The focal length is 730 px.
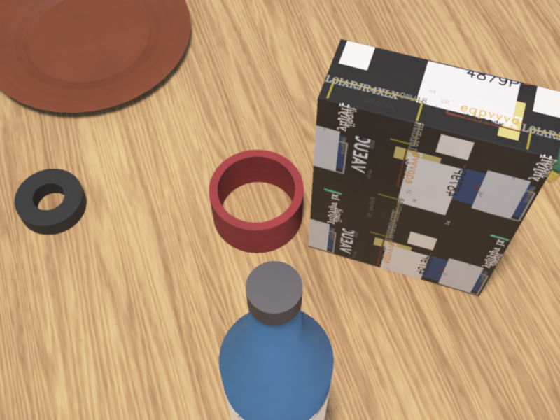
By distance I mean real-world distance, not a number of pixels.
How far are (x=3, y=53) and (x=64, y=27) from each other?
78 mm

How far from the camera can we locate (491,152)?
1.694 ft

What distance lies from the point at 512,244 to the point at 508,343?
10.6cm

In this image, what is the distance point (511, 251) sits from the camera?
0.726m

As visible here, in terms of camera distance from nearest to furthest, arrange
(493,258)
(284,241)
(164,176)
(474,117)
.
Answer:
(474,117), (493,258), (284,241), (164,176)

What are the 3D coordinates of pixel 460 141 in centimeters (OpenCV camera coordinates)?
(12.9, -4.9, 51.6)

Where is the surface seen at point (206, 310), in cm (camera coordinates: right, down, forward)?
(-7.0, 9.6, 69.6)

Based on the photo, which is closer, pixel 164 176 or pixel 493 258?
pixel 493 258

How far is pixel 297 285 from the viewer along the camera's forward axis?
0.380 metres

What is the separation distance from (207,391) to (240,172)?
0.731ft

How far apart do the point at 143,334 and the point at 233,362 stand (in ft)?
0.822

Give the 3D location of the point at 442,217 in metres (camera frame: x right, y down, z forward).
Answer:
(0.136, 0.006, 0.606)

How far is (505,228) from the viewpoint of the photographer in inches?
23.23

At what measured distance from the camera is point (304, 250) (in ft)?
2.388

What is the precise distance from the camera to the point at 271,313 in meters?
0.372

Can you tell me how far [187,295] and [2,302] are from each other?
0.178m

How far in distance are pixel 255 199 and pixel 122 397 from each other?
238mm

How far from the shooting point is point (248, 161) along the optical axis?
0.734 meters

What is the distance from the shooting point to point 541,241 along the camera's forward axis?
0.732 metres

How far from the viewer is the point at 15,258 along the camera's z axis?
2.379 feet

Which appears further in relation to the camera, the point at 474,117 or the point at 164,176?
the point at 164,176

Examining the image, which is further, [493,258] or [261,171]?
[261,171]

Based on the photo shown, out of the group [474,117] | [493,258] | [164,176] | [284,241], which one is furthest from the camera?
[164,176]
